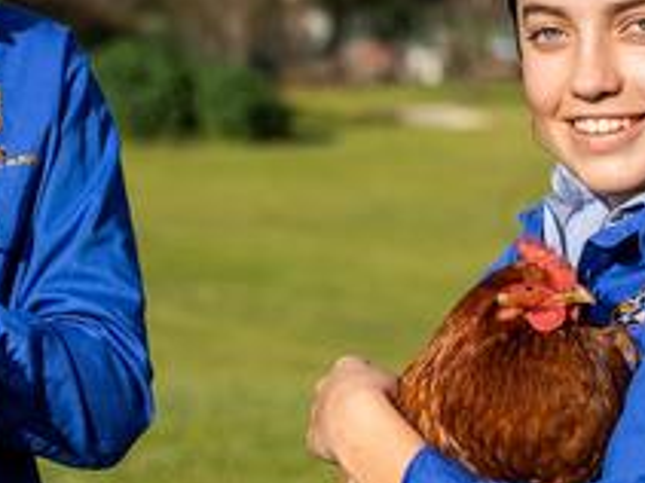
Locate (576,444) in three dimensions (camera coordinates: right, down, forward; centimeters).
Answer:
(30, 24, 274)

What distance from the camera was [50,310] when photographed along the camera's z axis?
121 inches

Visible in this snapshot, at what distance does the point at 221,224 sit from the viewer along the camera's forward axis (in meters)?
29.4

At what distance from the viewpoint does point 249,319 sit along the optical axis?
21436 mm

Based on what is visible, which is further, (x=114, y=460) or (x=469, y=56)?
(x=469, y=56)

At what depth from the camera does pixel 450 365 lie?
284 centimetres

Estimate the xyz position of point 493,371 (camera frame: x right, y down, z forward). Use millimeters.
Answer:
(203, 154, 2794)

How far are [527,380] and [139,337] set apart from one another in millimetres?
593

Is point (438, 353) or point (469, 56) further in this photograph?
point (469, 56)

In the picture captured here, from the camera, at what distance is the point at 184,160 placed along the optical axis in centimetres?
3866

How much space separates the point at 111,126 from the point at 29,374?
1.61 feet

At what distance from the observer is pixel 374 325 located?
21.6 metres

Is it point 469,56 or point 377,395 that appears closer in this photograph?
point 377,395

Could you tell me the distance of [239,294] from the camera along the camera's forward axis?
905 inches

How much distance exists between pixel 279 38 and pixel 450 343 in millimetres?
62644

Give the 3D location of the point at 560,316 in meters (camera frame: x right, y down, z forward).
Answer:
(0.28, 0.09, 2.78)

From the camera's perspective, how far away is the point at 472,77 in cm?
7289

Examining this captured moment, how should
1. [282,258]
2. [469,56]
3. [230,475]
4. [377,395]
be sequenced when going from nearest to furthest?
[377,395] < [230,475] < [282,258] < [469,56]

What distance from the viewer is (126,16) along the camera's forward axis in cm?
6584

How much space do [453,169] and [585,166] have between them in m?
36.0

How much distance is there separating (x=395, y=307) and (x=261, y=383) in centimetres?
631

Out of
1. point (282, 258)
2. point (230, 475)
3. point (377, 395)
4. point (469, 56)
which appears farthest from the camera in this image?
point (469, 56)

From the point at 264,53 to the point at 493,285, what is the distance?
60.3 meters
